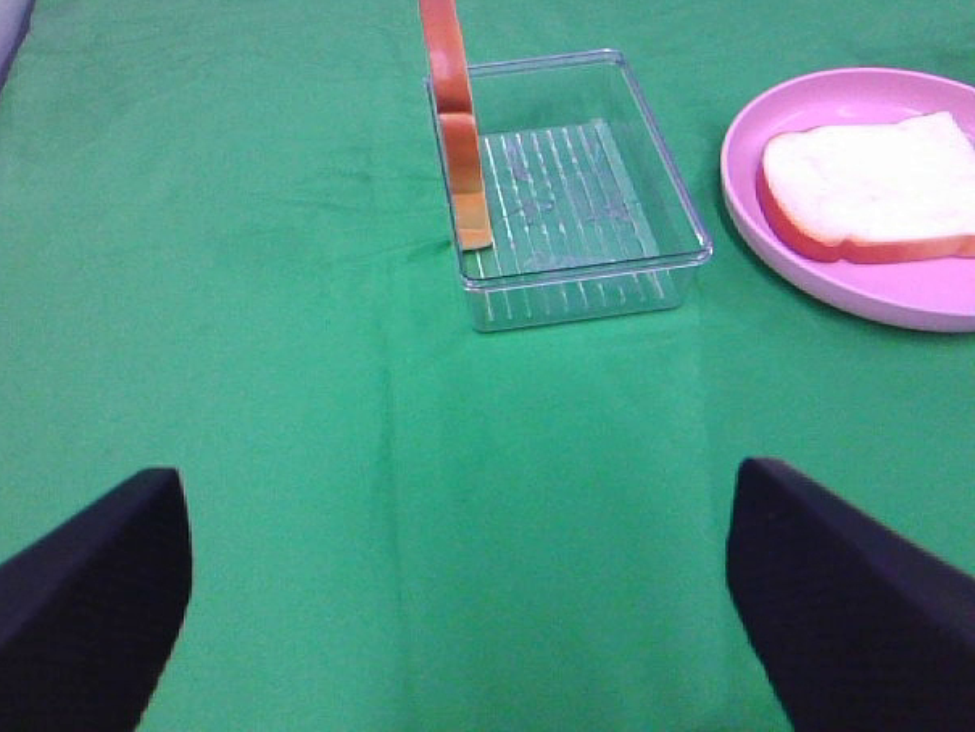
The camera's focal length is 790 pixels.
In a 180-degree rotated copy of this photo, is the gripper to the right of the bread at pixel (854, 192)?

yes

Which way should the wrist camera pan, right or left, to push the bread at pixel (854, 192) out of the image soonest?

left

